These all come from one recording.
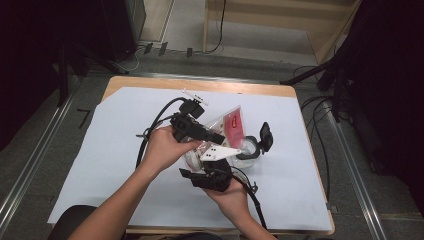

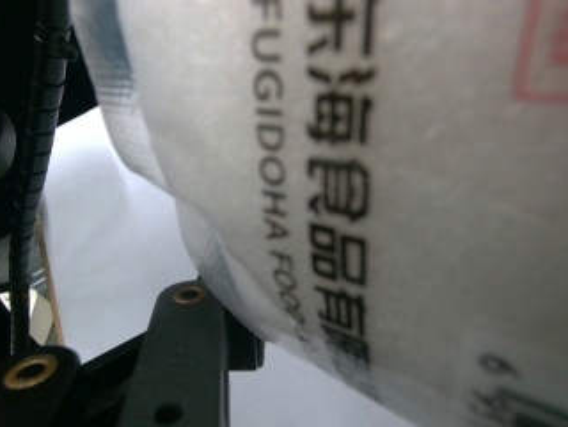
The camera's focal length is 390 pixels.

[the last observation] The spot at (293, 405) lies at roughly 17.4 centimetres from the camera.
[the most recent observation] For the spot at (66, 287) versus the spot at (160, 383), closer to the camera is the spot at (160, 383).
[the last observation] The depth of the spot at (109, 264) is 26.0 centimetres.
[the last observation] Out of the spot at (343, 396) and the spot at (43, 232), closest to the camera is the spot at (343, 396).
